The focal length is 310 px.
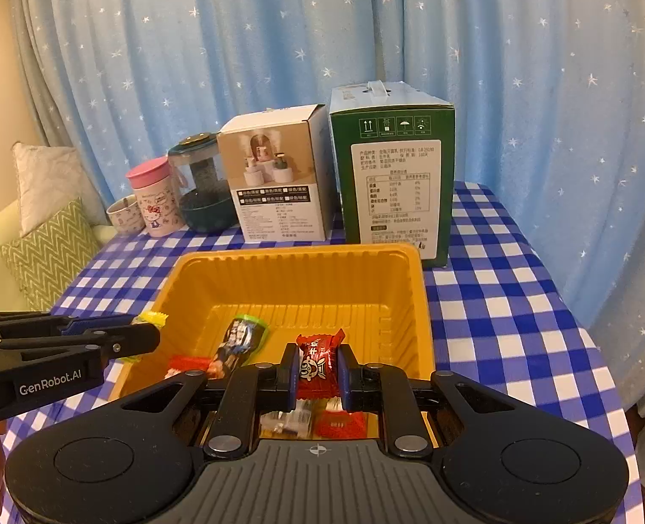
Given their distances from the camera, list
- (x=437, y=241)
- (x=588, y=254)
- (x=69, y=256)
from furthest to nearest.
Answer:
(x=69, y=256)
(x=588, y=254)
(x=437, y=241)

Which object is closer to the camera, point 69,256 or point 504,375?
point 504,375

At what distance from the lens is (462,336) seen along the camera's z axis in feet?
0.993

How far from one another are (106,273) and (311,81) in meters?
0.589

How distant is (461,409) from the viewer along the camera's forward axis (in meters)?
0.065

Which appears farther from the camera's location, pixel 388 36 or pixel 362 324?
pixel 388 36

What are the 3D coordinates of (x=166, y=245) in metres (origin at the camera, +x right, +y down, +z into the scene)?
(-0.287, -0.033, 0.534)

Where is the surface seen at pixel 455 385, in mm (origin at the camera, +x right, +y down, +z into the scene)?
(37, 34, 78)

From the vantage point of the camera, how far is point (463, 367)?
10.81 inches

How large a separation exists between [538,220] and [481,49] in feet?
1.303

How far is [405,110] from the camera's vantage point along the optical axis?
0.278m

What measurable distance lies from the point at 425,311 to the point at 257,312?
0.648ft

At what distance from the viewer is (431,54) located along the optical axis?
46.2 cm

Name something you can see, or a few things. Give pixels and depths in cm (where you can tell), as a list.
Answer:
- blue curtain (403, 46): 49.8 cm
- desk (501, 288): 34.4 cm
- white cushion (51, 173)
- green zigzag cushion (51, 254): 85.5 cm

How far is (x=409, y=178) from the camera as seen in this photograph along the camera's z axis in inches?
12.66

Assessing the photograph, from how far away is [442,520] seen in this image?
0.034 meters

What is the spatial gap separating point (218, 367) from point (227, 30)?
2.279ft

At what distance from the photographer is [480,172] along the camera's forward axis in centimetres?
59.7
